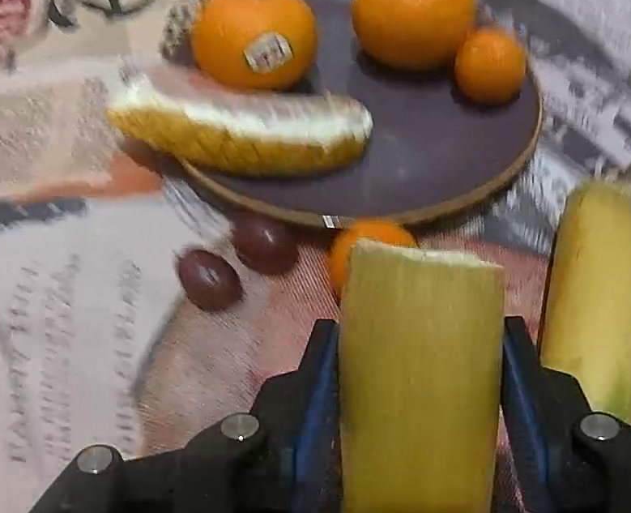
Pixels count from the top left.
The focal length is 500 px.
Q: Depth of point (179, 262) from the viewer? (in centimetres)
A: 18.0 centimetres.
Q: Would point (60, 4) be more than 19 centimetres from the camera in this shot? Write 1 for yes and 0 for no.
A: 1
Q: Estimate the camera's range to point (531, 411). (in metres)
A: 0.081 metres.
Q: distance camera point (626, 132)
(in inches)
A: 8.9 inches.
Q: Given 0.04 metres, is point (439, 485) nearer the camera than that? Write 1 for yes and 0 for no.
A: 0
